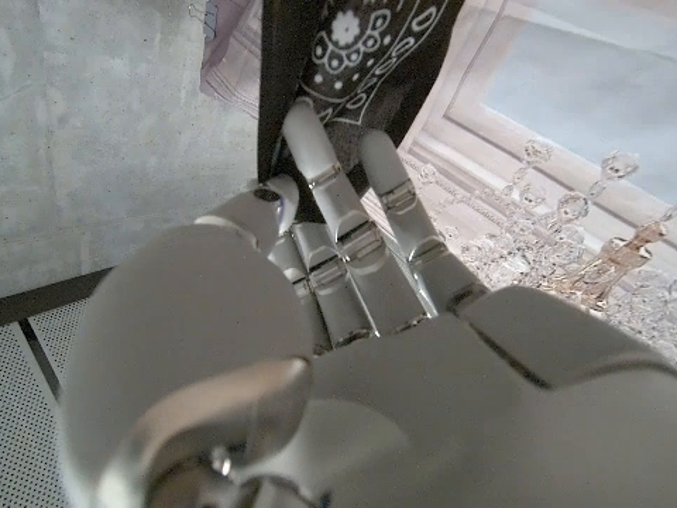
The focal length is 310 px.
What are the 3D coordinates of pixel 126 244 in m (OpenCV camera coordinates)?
(-0.679, -0.026, 0.961)

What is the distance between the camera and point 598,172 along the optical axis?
275 millimetres

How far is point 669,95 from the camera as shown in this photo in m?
0.239

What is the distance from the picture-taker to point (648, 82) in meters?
0.242

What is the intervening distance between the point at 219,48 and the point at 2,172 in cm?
51.4

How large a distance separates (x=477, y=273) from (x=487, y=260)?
0.019m

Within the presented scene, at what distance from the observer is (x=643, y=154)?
257 millimetres

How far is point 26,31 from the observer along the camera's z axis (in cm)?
51.5

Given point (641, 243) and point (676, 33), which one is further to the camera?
point (641, 243)

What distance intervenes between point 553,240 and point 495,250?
0.050 metres

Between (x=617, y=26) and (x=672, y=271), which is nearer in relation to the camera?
(x=617, y=26)

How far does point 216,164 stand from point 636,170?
40.25 inches

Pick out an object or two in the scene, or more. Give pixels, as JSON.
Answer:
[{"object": "bandana", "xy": [354, 58]}]

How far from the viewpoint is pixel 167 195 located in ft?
3.147

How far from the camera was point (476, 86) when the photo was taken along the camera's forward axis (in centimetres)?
30.5

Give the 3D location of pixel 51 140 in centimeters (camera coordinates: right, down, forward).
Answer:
(-61.7, -22.3, 64.1)

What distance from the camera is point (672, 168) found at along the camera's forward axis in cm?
25.1
